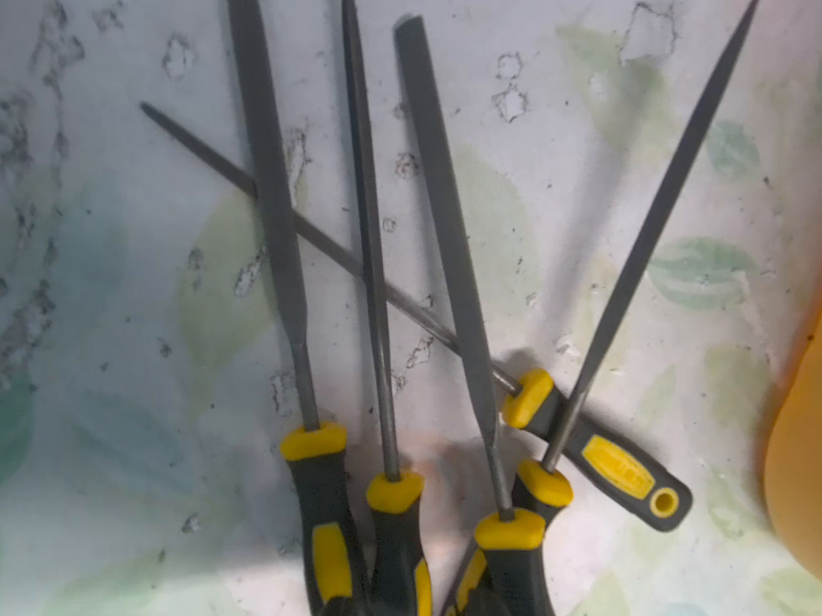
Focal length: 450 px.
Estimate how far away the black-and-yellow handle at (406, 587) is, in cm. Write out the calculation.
Physical size: about 1.6 cm
Opposite edges: (370, 589), (430, 586)
Size in pixels = sqrt((430 - 370)^2 + (589 - 586)^2) = 60 px
Distance = focal length * physical size / size in pixels = 450 * 1.6 / 60 = 12.0 cm
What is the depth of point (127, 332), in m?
0.110
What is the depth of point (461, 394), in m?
0.125
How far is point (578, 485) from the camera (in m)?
0.136
